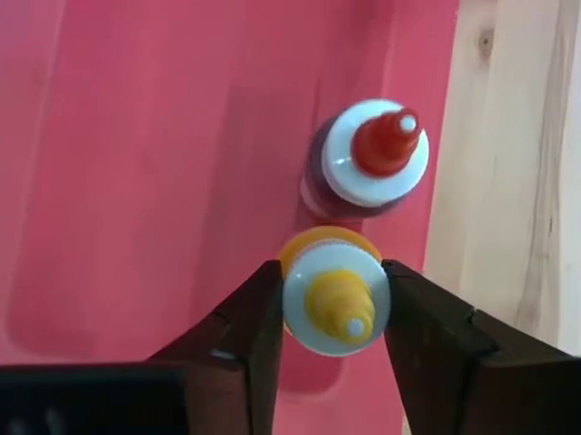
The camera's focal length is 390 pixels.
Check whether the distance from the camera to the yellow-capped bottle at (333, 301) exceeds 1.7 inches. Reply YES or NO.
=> YES
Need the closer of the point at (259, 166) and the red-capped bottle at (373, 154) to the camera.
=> The red-capped bottle at (373, 154)
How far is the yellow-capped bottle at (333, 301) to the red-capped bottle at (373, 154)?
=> 1.4 inches
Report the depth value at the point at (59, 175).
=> 7.7 inches
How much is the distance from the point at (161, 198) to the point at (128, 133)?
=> 1.4 inches
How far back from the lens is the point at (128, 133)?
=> 7.8 inches
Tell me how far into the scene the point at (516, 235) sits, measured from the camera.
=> 7.8 inches
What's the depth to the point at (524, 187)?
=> 7.9 inches
